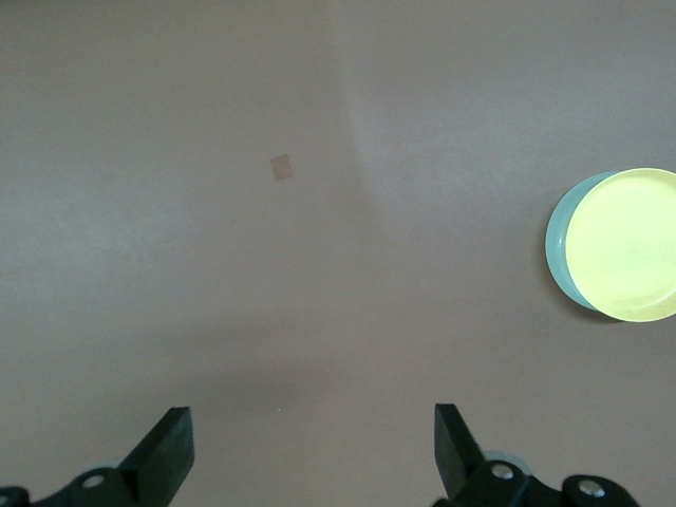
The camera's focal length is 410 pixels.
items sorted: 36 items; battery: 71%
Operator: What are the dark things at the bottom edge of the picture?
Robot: Your gripper's fingers
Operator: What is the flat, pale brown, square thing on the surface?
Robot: It looks like a small square patch or piece of tape.
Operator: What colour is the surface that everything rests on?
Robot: The surface is grey.
Operator: how far between the surface at column 410, row 345 and the surface at column 254, row 181
[inches] No need to be exact.
Robot: 12
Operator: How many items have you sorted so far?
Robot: I have sorted 36 items so far.
Operator: Work out how far the surface at column 410, row 345 is from the camera's viewpoint. [inches] No need to be exact.
Robot: 21
Operator: What depth does the camera see the yellow plate @ column 628, row 245 at? [inches] No need to be exact.
Robot: 20
